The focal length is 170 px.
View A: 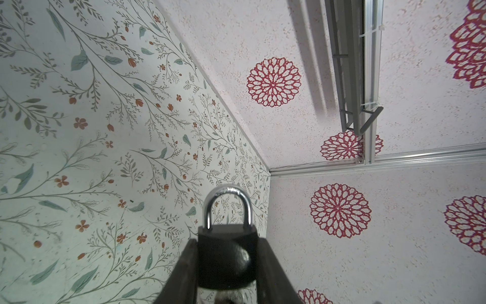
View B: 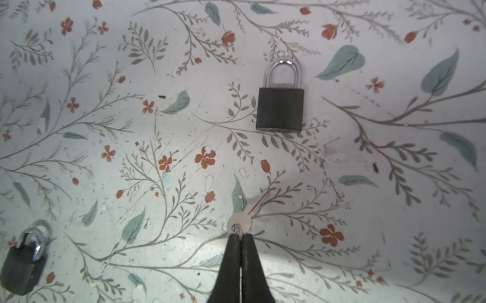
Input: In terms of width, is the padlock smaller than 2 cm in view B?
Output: No
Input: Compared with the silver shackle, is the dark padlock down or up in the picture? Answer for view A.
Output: Down
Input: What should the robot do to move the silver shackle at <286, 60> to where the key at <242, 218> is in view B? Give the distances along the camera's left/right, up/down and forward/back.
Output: Left: 3.3 cm; down: 11.1 cm; forward: 0.0 cm
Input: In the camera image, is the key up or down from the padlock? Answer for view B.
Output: Down
